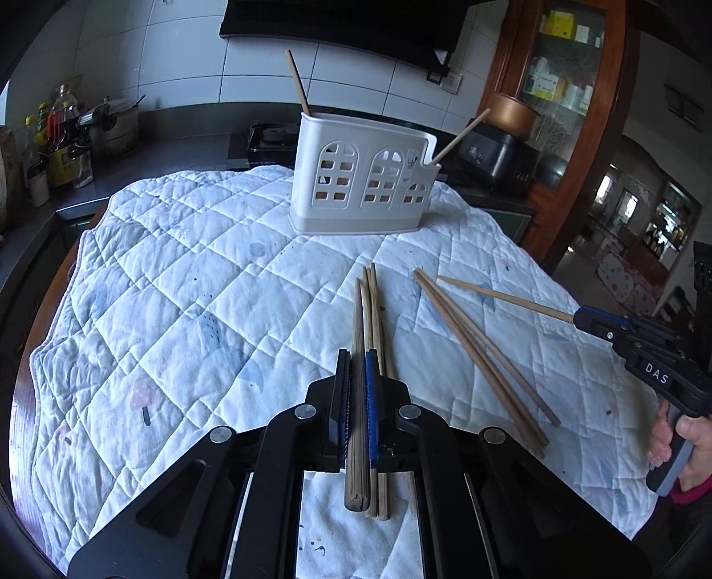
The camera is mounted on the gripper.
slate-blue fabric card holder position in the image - Not visible.
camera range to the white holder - 12.3 in.
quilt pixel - (177, 290)
